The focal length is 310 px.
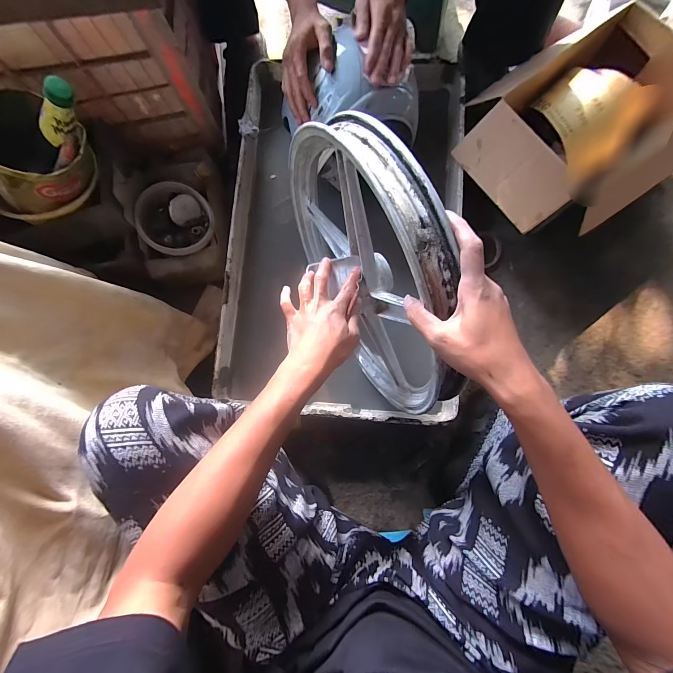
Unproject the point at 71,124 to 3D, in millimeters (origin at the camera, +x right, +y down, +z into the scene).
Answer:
(-405, -323, 467)

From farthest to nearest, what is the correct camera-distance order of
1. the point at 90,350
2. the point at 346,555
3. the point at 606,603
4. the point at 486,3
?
the point at 486,3 → the point at 90,350 → the point at 346,555 → the point at 606,603

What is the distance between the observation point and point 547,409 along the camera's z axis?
0.243 metres

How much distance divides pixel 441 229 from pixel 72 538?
53.4 cm

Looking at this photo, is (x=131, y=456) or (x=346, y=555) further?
(x=346, y=555)

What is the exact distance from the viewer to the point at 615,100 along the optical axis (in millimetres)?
577

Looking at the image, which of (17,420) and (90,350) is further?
(90,350)

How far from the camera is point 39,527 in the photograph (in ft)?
1.113

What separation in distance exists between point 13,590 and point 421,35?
1229mm

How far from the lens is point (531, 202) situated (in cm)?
58.5

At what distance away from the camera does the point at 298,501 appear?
1.423 feet

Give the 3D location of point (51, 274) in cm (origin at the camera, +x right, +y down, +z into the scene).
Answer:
(-40.9, -8.9, 44.0)

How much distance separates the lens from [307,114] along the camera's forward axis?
1.819 feet

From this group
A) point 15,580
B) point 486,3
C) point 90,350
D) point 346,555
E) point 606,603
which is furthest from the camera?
point 486,3

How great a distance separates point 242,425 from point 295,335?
127 millimetres

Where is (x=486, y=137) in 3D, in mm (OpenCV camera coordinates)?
(288, -383, 589)

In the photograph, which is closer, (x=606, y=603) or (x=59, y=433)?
(x=606, y=603)

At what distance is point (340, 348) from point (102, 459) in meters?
0.267

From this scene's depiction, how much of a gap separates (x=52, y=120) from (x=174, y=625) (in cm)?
65.3

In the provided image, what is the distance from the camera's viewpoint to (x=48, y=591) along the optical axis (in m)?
0.339

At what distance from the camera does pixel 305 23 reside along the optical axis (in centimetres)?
50.7

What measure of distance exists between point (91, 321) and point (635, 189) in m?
1.025

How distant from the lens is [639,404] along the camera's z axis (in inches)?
11.07
